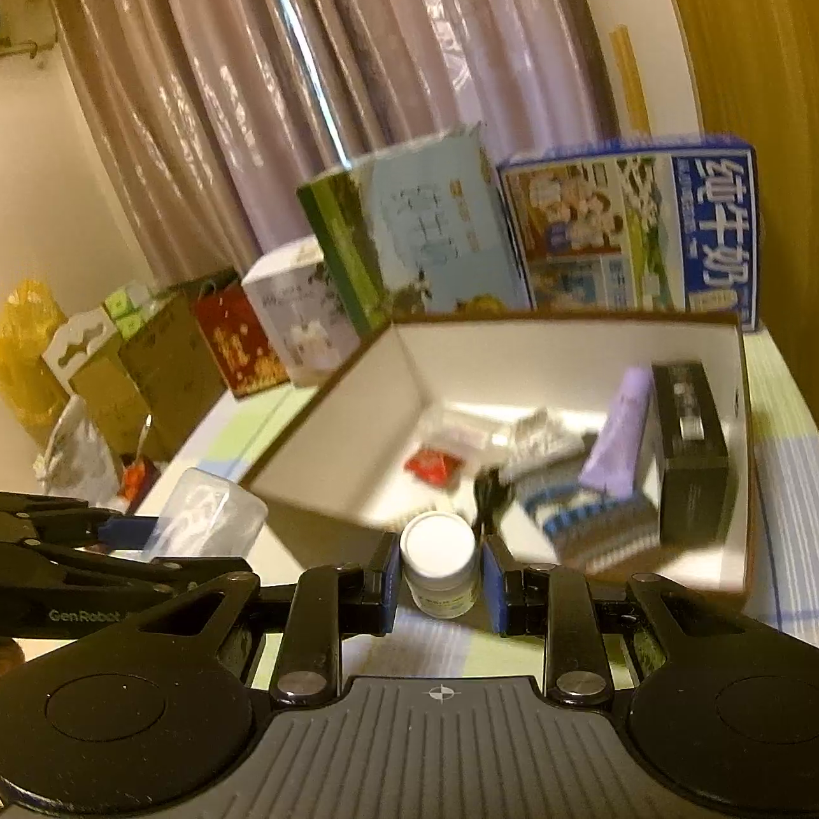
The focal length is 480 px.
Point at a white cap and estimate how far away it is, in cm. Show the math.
Location: (438, 564)
Edge pixels: (431, 511), (446, 589)
Size in the image = √((446 − 431)² + (589 − 511)²) = 79 px
Real size ≈ 2.3 cm
Distance = focal length × real size / size in the image = 480 × 2.3 / 79 = 14.0 cm
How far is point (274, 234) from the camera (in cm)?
145.0
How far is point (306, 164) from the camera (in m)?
1.267
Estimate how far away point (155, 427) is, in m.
1.122
